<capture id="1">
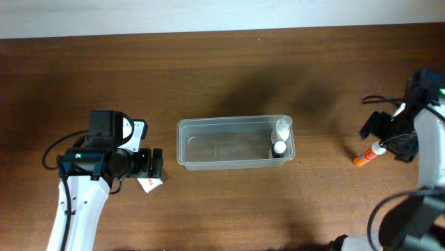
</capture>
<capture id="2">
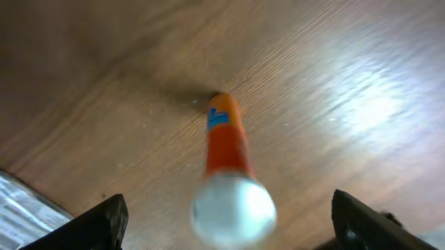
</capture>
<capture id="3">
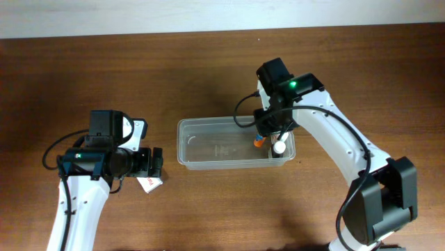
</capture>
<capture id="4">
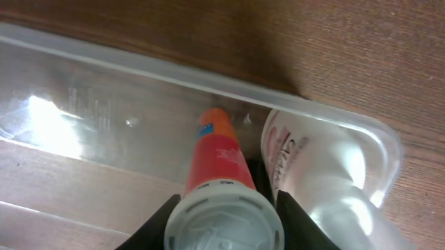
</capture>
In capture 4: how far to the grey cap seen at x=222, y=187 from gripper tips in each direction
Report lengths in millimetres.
right: 1 millimeter, up: 23 millimeters, back: 15 millimeters
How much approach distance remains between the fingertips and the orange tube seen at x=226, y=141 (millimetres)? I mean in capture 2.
37 millimeters
